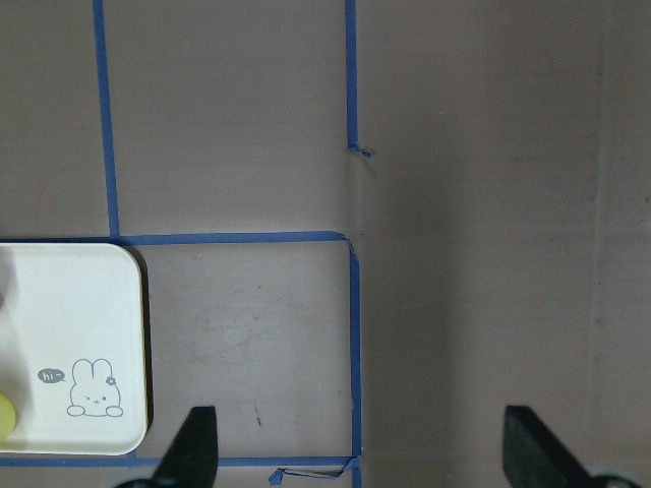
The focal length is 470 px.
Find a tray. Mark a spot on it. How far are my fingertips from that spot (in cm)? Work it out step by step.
Where the fingertips would meet: at (364, 415), depth ~ 16.0 cm
Tray: at (61, 304), depth ~ 48.1 cm
Forward = object depth - fingertip depth = 48.1 - 16.0 = 32.1 cm
Right of the fingertips ~ -28.4 cm
Down from the fingertips ~ 0.2 cm
Distance = sqrt(forward**2 + right**2 + down**2) = sqrt(32.1**2 + (-28.4)**2 + 0.2**2) = 42.9 cm
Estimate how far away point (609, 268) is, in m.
0.469
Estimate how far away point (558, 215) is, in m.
0.464
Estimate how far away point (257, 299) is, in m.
0.479
